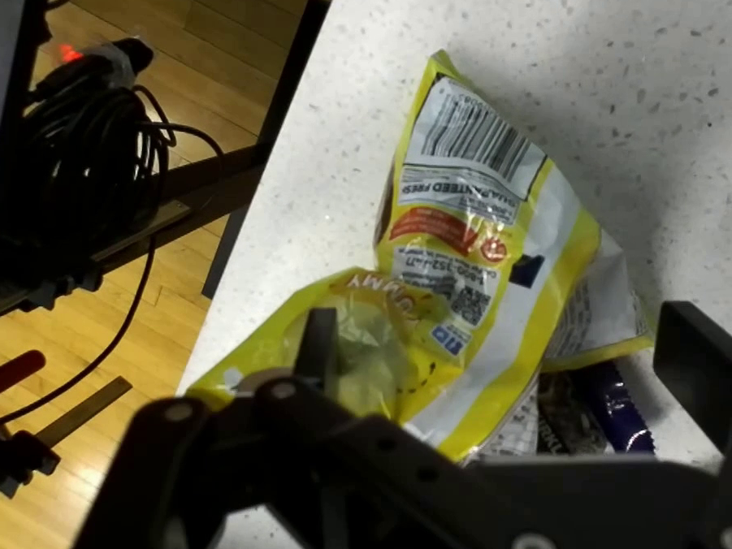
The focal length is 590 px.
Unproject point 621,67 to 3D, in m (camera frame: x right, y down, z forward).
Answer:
(0.085, -0.069, 0.192)

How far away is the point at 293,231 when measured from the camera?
0.243 metres

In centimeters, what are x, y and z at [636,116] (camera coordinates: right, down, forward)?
(9.1, -5.3, 19.6)

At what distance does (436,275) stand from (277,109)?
971 millimetres

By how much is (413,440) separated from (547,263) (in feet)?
0.269

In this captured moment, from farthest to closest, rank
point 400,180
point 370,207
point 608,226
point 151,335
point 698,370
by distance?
point 151,335
point 370,207
point 608,226
point 400,180
point 698,370

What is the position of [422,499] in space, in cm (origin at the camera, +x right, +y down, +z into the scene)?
(0.8, 3.0, 7.9)

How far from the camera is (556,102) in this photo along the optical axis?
0.660ft

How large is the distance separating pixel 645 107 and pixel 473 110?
0.197 feet

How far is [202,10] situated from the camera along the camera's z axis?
1.098m

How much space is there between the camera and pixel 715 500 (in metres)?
0.075

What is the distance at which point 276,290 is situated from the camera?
0.255 metres

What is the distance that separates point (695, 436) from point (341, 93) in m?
0.190

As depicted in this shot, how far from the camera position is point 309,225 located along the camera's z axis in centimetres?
24.1

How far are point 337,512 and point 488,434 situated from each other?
0.068m

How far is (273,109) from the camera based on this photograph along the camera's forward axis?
3.539 feet

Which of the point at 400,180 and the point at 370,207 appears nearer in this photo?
the point at 400,180

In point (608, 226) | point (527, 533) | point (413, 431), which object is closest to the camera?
point (527, 533)

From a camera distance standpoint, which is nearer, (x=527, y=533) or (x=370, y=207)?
(x=527, y=533)

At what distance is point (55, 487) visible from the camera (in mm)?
1641

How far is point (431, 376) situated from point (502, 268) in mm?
37

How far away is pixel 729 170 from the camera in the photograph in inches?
7.66

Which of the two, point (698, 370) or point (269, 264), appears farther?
point (269, 264)
